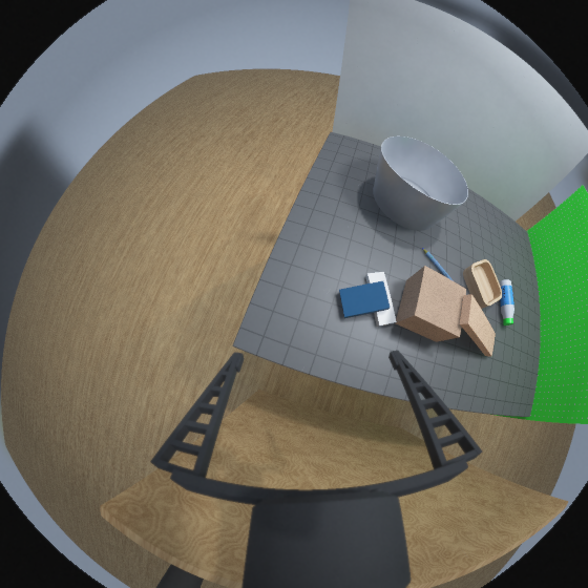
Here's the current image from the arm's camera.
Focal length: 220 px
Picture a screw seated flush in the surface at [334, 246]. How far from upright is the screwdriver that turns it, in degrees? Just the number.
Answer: 0
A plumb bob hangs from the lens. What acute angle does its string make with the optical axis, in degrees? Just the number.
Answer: 17
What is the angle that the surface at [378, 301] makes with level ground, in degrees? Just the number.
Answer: 14
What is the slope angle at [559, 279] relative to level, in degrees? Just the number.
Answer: 90
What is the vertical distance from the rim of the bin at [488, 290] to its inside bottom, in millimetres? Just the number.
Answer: 28
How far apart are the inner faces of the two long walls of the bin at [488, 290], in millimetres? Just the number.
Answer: 84
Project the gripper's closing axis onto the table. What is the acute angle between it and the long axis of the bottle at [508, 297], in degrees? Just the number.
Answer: 79
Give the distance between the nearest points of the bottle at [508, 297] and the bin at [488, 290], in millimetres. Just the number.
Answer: 19
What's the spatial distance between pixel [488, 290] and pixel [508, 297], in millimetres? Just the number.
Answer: 66
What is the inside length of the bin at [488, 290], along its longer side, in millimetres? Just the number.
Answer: 96
